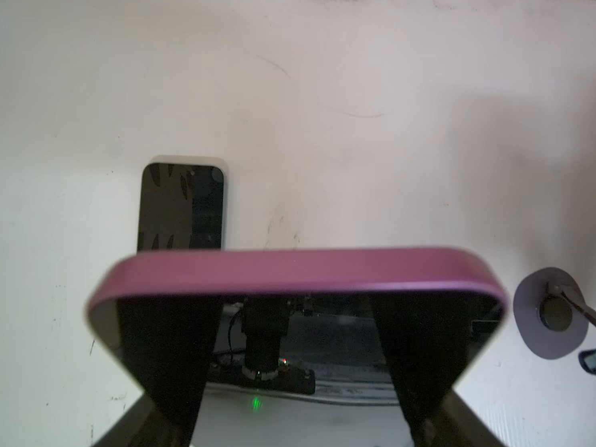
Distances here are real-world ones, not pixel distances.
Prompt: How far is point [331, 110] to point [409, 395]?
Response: 243mm

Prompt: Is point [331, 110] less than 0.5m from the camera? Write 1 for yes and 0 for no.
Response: 1

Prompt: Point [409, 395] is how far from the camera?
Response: 79mm

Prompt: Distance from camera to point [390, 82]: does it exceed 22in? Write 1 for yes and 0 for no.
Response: 0

